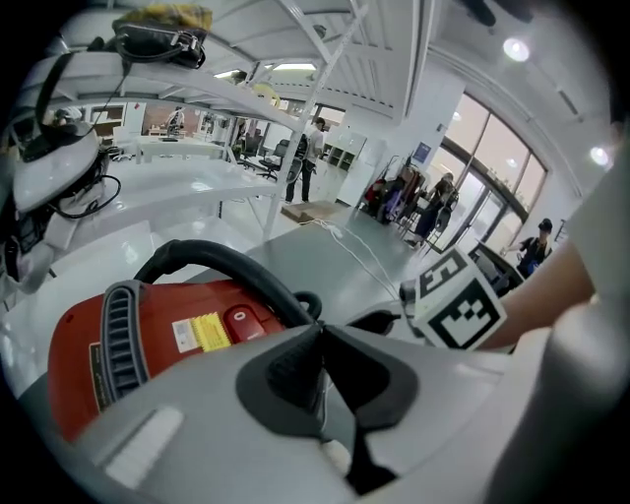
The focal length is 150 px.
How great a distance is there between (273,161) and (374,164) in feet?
8.028

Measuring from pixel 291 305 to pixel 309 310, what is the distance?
22.0 cm

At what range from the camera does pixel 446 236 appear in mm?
3378

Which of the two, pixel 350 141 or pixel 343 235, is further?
pixel 350 141

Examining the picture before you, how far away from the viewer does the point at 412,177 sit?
2739 millimetres

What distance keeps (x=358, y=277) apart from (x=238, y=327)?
3.356ft

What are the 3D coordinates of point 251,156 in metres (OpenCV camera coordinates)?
(-1.991, -2.818, 3.721)

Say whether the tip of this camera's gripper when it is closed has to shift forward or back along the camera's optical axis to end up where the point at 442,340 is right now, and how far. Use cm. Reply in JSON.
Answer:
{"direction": "back", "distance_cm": 2.5}

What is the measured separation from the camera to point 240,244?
0.995 metres

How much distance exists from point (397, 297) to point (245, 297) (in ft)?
3.846

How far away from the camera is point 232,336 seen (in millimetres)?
119

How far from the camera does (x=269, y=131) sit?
4.150m

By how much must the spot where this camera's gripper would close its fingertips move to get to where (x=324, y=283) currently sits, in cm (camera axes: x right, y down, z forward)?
(2.4, 13.7, 76.7)

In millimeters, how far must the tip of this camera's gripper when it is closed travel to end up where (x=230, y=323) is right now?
99

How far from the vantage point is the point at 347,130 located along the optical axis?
2.897 m

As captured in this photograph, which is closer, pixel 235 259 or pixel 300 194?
pixel 235 259

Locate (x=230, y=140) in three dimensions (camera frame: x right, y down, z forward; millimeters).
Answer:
(-648, -818, 845)

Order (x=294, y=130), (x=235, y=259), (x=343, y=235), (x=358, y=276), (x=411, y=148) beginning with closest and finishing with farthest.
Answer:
(x=235, y=259) → (x=294, y=130) → (x=358, y=276) → (x=343, y=235) → (x=411, y=148)

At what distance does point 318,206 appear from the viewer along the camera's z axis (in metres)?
2.684

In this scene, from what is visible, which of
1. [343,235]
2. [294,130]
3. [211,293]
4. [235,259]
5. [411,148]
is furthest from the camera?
[411,148]

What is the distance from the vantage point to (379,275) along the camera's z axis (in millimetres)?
1228

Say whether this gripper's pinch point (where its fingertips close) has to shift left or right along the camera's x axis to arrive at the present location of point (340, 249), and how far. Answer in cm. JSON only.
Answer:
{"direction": "right", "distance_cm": 17.9}

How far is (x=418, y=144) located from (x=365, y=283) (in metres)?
3.870

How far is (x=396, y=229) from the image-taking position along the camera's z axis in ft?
10.914

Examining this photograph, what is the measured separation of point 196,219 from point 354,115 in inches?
165.96

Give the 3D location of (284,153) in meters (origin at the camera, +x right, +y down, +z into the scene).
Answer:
(-0.890, -2.575, 3.421)

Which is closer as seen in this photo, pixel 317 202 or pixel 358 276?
pixel 358 276
